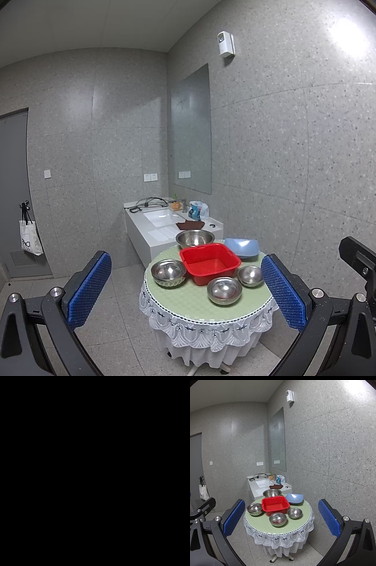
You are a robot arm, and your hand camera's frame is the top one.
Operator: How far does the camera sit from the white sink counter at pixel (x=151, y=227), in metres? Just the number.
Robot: 1.463
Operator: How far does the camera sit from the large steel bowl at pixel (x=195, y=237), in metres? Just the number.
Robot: 0.966
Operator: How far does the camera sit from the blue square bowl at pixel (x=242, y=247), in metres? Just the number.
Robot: 0.836
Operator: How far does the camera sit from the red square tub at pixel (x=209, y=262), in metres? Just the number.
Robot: 0.812
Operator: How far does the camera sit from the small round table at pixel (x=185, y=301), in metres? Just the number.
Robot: 0.551
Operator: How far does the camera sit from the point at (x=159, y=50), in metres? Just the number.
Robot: 1.956
